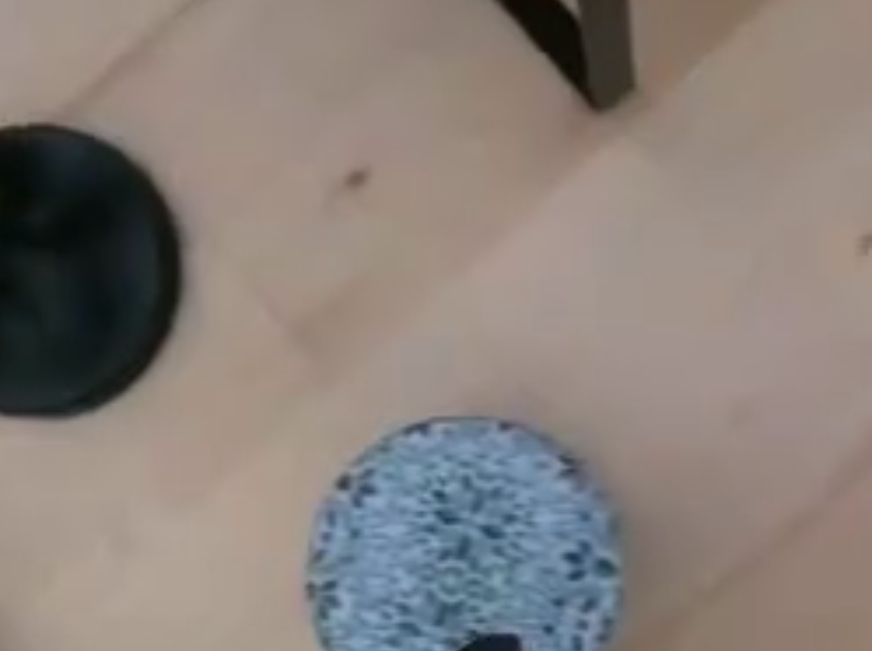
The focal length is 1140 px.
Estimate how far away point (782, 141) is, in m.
0.255
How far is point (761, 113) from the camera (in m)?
0.256
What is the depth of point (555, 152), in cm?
26.0
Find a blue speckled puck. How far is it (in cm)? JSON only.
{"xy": [460, 558], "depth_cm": 22.5}
